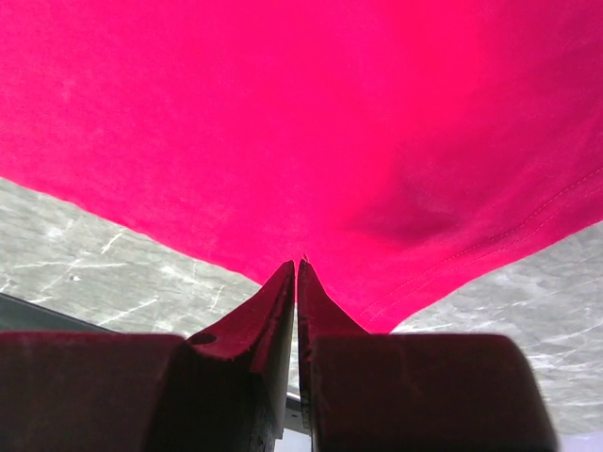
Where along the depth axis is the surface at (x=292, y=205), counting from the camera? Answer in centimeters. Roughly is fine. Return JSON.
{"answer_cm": 16}
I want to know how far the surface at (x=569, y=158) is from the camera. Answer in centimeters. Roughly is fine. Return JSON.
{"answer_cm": 13}
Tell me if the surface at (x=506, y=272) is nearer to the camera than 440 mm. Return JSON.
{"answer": true}
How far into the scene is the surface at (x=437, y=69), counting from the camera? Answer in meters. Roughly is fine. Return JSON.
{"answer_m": 0.11}
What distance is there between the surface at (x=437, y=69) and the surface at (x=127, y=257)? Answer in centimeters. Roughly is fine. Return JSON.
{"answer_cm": 19}
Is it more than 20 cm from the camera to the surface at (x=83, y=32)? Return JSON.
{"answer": false}
